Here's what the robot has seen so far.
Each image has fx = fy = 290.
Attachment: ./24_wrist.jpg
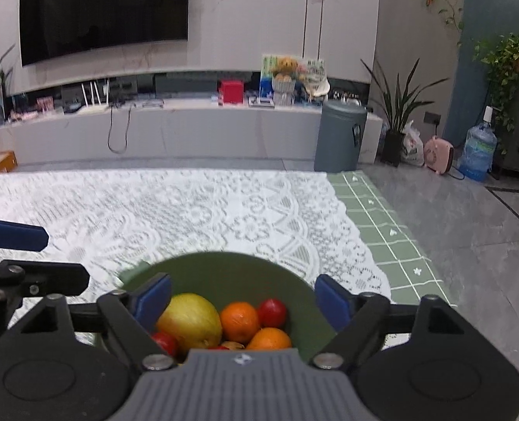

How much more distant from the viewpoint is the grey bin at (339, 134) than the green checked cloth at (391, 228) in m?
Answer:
0.95 m
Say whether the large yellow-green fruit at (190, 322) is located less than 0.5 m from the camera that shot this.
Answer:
yes
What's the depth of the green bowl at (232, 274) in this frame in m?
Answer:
0.29 m
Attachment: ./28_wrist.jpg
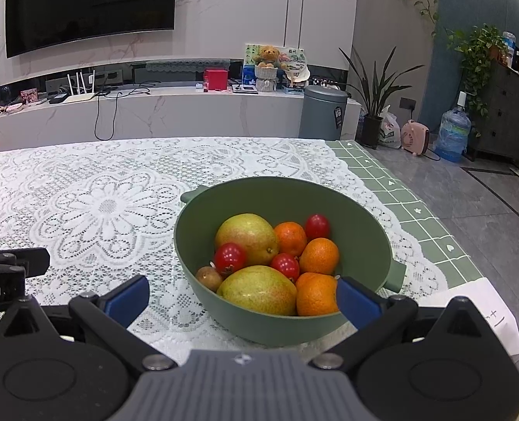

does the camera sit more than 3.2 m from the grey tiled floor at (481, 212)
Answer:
no
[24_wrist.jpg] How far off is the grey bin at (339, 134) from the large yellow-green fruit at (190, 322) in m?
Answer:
1.38 m
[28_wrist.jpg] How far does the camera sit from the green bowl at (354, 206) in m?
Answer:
0.31 m
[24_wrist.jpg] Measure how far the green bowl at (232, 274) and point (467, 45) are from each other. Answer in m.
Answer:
2.47 m
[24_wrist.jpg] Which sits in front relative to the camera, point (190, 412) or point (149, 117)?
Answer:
point (190, 412)
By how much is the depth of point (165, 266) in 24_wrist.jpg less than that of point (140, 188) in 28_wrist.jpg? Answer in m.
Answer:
0.18 m
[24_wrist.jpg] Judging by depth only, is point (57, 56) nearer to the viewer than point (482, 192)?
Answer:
yes
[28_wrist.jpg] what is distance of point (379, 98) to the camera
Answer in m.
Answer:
1.78 m
